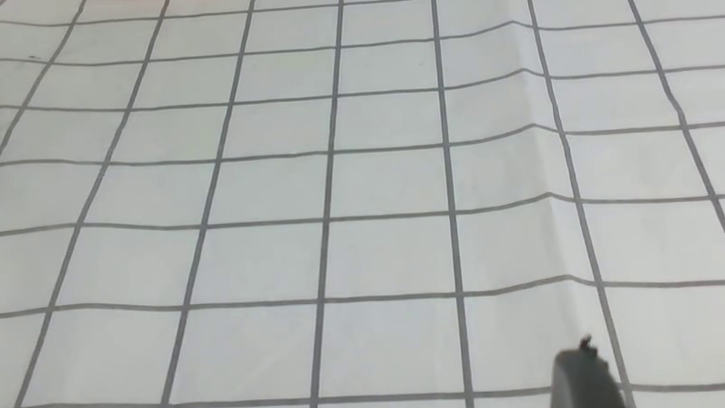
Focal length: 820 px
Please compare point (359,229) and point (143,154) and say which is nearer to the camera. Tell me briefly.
Closer: point (359,229)

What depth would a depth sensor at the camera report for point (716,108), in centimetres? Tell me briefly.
It's 33.5 cm away.

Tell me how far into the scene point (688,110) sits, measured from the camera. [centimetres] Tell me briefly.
That's 33.6 cm.

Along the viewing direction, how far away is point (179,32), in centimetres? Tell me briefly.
About 43.8 cm from the camera.

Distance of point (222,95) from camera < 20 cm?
nope

